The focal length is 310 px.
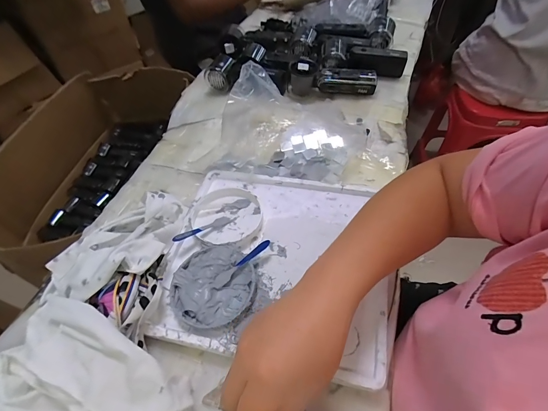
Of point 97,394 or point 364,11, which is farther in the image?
point 364,11

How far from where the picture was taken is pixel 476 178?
0.900 feet

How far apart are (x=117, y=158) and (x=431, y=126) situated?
1.263 metres

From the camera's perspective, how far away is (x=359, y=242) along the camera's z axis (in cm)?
29.1

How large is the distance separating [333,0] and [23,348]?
76.5 cm

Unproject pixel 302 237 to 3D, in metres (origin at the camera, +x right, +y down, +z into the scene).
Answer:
(0.037, 0.042, 0.403)

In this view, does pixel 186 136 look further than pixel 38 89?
No

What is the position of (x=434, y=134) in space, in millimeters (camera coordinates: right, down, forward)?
(703, -311, 1338)

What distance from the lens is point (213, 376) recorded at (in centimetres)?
32.3

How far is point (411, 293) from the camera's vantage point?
1.686 feet

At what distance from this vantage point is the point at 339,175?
0.462 meters

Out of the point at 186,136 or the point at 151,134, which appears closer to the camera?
the point at 186,136

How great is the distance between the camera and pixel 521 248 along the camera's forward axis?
0.783 ft

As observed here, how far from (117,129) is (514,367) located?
117.2 centimetres

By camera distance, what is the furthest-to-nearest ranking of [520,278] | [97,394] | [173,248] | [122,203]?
[122,203]
[173,248]
[97,394]
[520,278]

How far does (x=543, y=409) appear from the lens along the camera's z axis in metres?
0.163

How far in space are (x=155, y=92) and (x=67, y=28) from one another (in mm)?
581

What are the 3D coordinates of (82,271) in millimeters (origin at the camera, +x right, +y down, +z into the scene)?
(-216, 75, 345)

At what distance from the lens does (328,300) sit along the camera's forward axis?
0.237 meters

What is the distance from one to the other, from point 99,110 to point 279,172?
0.850 meters

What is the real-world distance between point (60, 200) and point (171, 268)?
29.25 inches

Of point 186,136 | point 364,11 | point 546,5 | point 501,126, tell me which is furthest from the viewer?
point 501,126

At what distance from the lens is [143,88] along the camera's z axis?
3.219 ft
